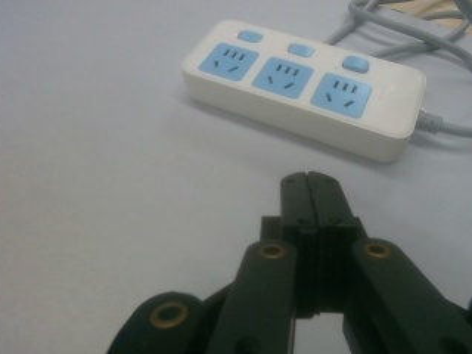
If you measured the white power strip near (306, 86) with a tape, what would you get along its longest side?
16.5 cm

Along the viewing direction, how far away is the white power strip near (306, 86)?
21.6 cm

